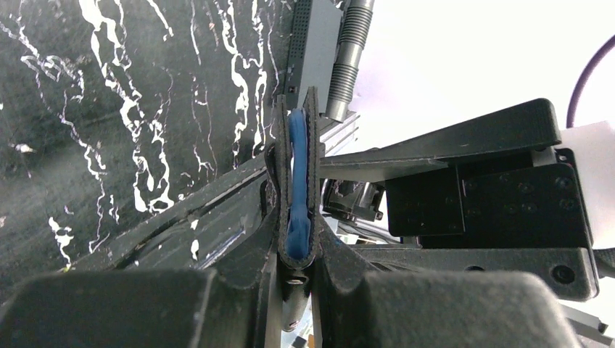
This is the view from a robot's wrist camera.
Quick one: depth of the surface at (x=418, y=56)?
615mm
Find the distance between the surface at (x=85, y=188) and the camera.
234mm
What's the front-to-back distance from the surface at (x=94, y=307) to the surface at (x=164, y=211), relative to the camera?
277mm
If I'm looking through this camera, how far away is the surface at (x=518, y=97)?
559mm
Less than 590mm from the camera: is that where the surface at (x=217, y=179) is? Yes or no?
Yes
